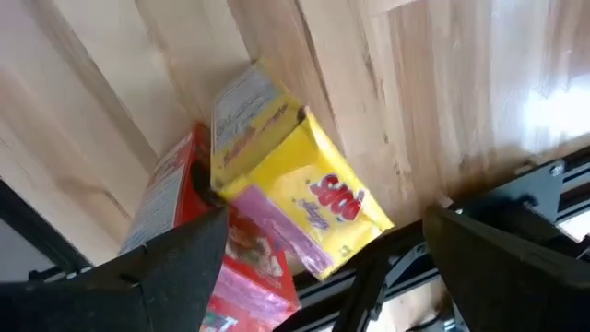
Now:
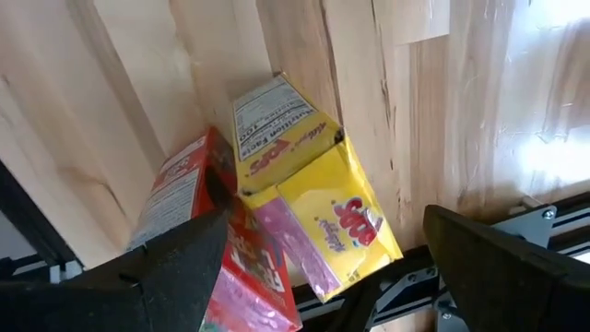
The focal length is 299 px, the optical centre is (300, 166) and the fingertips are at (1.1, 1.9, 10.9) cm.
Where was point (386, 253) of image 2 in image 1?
[375, 224]
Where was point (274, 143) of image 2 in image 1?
[243, 131]
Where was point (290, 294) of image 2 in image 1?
[289, 276]
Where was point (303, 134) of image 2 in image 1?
[268, 118]
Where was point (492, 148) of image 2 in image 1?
[490, 109]
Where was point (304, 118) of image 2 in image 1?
[270, 102]
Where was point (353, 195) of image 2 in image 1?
[327, 173]
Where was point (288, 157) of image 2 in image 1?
[255, 143]
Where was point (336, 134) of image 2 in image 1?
[297, 113]
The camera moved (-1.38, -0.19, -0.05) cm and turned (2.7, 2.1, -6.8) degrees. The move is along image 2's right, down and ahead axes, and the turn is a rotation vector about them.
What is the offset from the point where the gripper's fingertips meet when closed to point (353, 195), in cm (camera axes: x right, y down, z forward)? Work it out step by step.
Same point in image 1: (327, 173)
Lens distortion: small
Corrected for the turn = (327, 173) rotated by (-2.7, -2.1, 6.8) degrees = (314, 190)
Disparity in x = 314 - 353 = -39 px
Pixels from centre = 314 - 300 = 14 px
Depth = (focal length * move right - pixels from centre * move ahead) / disparity = (299 * (-1.38) - 14 * (-0.05)) / (-39) = (-412.62 - (-0.7)) / (-39) = -411.92 / (-39) = 10.6 cm
Right of the camera = (x - centre x) * depth / focal length = (353 - 300) * 10.6 / 299 = 1.9 cm
Down from the camera = (y - centre y) * depth / focal length = (195 - 166) * 10.6 / 299 = 1.0 cm
From the fingertips = (right, down, depth) - fingertips = (1.9, 1.0, 10.6) - (1.1, 1.9, 10.9) = (0.8, -0.9, -0.3) cm
Between the fingers? yes
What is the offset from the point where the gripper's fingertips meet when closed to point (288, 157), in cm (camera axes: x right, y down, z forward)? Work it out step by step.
Same point in image 1: (255, 143)
Lens distortion: small
Corrected for the turn = (255, 143) rotated by (-2.7, -2.1, 6.8) degrees = (246, 151)
Disparity in x = 246 - 288 = -42 px
Pixels from centre = 246 - 300 = -54 px
Depth = (focal length * move right - pixels from centre * move ahead) / disparity = (299 * (-1.38) - (-54) * (-0.05)) / (-42) = (-412.62 - 2.7) / (-42) = -415.32 / (-42) = 9.9 cm
Right of the camera = (x - centre x) * depth / focal length = (288 - 300) * 9.9 / 299 = -0.4 cm
Down from the camera = (y - centre y) * depth / focal length = (157 - 166) * 9.9 / 299 = -0.3 cm
From the fingertips = (right, down, depth) - fingertips = (-0.4, -0.3, 9.9) - (1.1, 1.9, 10.9) = (-1.5, -2.2, -1.0) cm
Between the fingers? no
